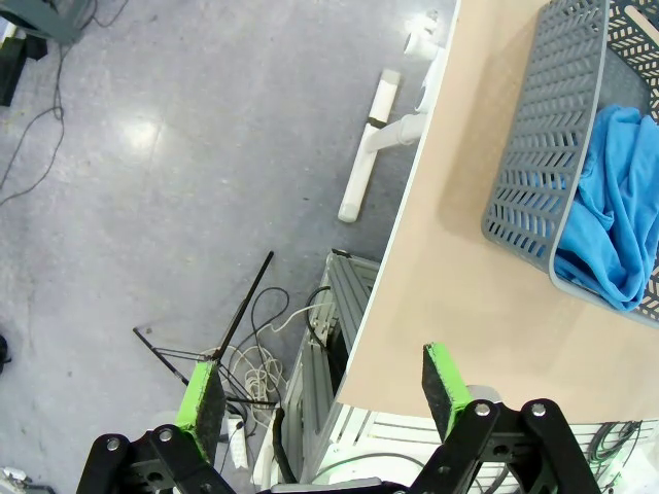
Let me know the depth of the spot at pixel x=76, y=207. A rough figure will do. 44 inches from the camera.
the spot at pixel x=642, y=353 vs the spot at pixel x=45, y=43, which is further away That would be the spot at pixel x=45, y=43.
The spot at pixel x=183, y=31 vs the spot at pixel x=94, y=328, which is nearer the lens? Pretty sure it's the spot at pixel x=183, y=31.
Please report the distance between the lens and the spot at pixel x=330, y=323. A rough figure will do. I'd estimate 41 inches.
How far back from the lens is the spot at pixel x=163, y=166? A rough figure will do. It's about 44 inches away.
